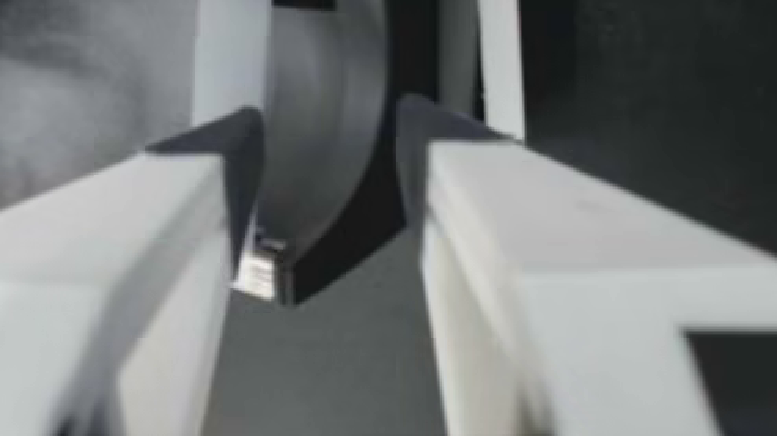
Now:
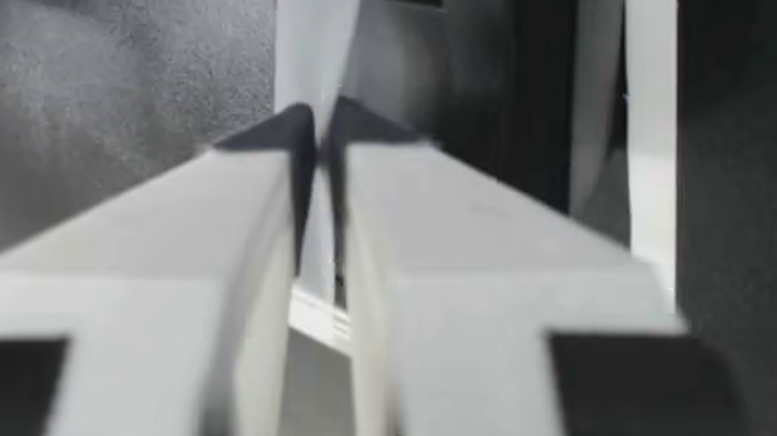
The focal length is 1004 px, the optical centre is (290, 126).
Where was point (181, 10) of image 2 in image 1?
[114, 50]
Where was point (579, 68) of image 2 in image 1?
[446, 61]
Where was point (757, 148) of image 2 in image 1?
[586, 125]
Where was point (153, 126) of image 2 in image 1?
[85, 160]
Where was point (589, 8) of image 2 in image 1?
[451, 13]
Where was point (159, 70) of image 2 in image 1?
[92, 107]
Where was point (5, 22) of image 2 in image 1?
out of view
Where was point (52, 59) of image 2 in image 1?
out of view
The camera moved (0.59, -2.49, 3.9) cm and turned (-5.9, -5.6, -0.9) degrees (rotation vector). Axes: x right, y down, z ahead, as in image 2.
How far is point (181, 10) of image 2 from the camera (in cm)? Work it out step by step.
In image 1: (114, 50)
Lens distortion: small
Corrected for the turn = (114, 50) rotated by (5.9, 5.6, 0.9) degrees = (214, -56)
Disparity in y = -56 - 10 = -66 px
Pixels from centre = -56 - 126 = -182 px
Depth = (focal length × move down - pixels from centre × move ahead) / disparity = (1004 × (-2.49) - (-182) × 3.9) / (-66) = (-2499.96 - (-709.8)) / (-66) = -1790.16 / (-66) = 27.1 cm
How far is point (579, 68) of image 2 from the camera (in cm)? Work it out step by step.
In image 1: (446, 61)
Lens distortion: small
Corrected for the turn = (446, 61) rotated by (5.9, 5.6, 0.9) degrees = (553, -43)
Disparity in y = -43 - 68 = -111 px
Pixels from centre = -43 - 126 = -169 px
Depth = (focal length × move down - pixels from centre × move ahead) / disparity = (1004 × (-2.49) - (-169) × 3.9) / (-111) = (-2499.96 - (-659.1)) / (-111) = -1840.86 / (-111) = 16.6 cm
